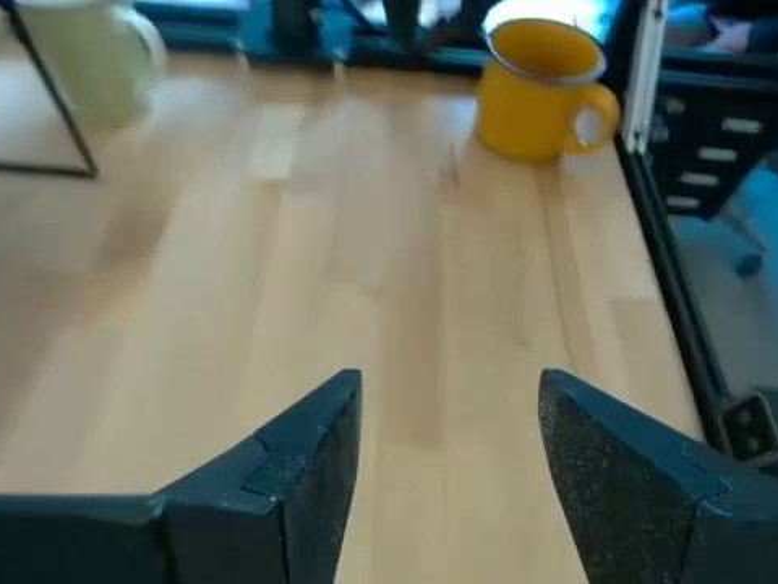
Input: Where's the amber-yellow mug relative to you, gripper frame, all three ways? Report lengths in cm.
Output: 12.6 cm right / 5.2 cm up / 41.7 cm forward
